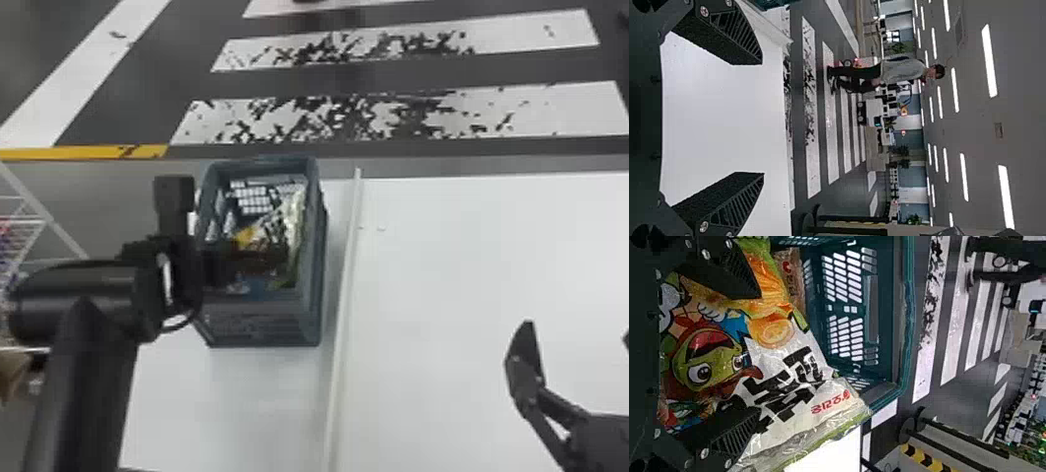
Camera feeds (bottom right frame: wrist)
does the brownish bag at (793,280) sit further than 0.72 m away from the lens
no
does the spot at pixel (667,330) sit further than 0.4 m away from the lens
no
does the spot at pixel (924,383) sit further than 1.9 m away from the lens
yes
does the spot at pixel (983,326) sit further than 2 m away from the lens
yes
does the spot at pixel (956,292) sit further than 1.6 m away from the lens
yes
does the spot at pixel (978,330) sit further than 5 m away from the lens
no
